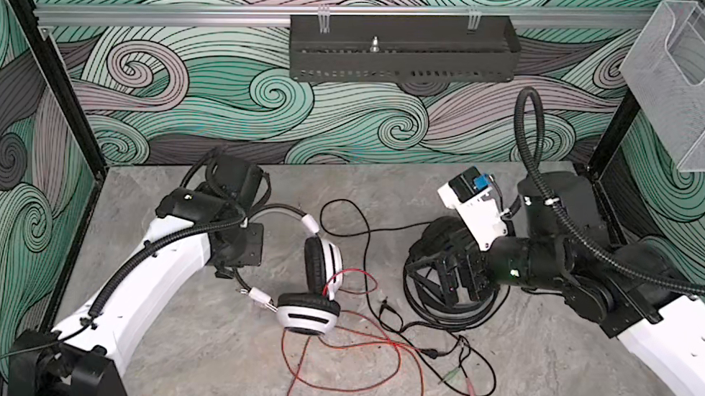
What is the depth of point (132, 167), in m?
1.259
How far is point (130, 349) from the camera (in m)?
0.492
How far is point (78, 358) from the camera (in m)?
0.461
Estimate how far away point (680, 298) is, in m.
0.464
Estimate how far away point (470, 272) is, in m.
0.600
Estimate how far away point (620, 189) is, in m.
1.207
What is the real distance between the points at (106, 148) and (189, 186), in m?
0.231
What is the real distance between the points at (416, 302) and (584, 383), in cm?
31.6
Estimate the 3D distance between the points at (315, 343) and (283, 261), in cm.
19.2
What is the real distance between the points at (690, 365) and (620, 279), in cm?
8.4
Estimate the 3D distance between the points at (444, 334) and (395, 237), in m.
0.248
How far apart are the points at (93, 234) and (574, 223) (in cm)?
96.2
